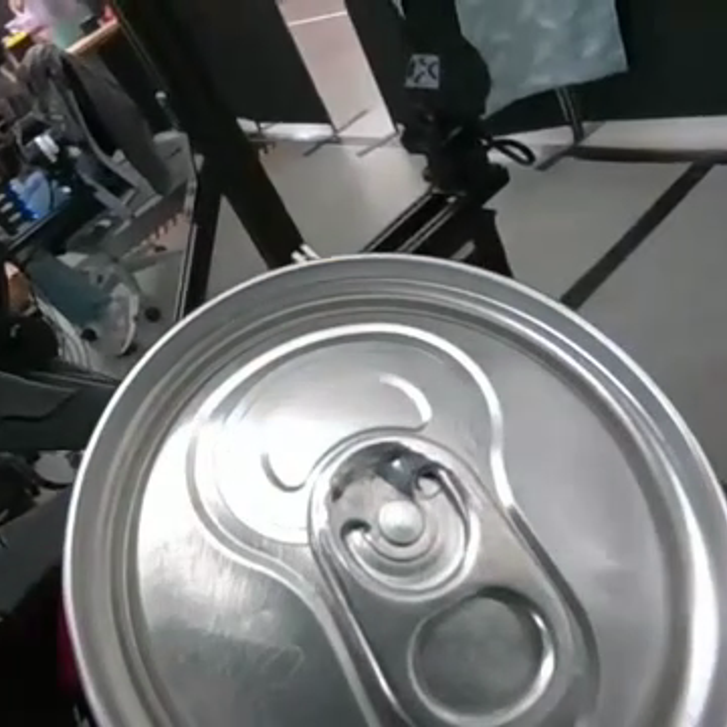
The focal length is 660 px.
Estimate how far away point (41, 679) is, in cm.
6.7
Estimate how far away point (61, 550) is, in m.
0.071
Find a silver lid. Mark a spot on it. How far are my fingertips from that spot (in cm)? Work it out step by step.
Where the fingertips would meet: pixel (347, 483), depth ~ 11.0 cm
Silver lid: pixel (400, 536), depth ~ 6.5 cm
Forward = object depth - fingertip depth = 6.5 - 11.0 = -4.5 cm
Right of the fingertips ~ 0.1 cm
Down from the fingertips ~ -0.3 cm
Straight-line distance = sqrt(forward**2 + right**2 + down**2) = sqrt((-4.5)**2 + 0.1**2 + (-0.3)**2) = 4.5 cm
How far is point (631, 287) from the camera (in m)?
1.561
